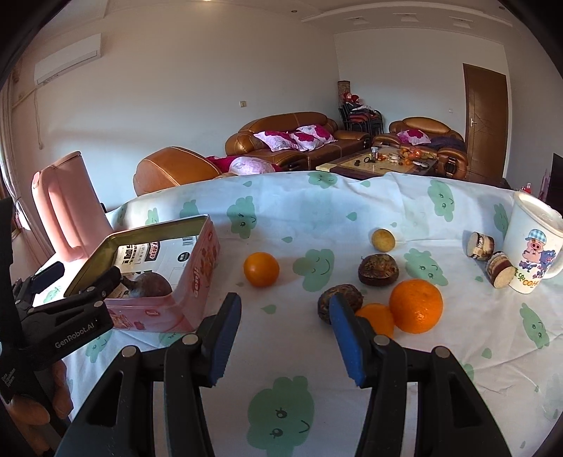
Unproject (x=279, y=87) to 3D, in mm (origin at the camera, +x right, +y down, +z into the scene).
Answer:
(-61, -2386, 2706)

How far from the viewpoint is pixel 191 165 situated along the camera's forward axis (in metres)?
1.139

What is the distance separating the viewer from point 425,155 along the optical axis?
1.713m

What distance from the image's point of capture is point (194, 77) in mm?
1847

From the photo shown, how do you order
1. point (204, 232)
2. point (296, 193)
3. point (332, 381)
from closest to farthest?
point (332, 381)
point (204, 232)
point (296, 193)

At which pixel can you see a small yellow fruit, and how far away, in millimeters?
[383,240], 232 millimeters

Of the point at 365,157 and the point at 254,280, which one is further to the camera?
the point at 365,157

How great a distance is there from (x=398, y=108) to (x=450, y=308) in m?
4.423

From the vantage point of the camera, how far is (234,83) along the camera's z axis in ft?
7.320

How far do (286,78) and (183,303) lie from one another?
12.137 feet

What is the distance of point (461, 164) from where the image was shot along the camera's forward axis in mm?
2117

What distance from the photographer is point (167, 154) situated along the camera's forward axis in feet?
3.813

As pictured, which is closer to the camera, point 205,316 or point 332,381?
point 332,381

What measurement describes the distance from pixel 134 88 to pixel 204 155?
126.0cm

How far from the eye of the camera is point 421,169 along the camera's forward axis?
58.32 inches

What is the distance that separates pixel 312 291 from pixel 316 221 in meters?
0.108

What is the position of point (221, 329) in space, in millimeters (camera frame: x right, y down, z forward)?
(-26, 36, 81)

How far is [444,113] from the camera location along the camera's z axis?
2.542m

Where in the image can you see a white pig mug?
(533,243)
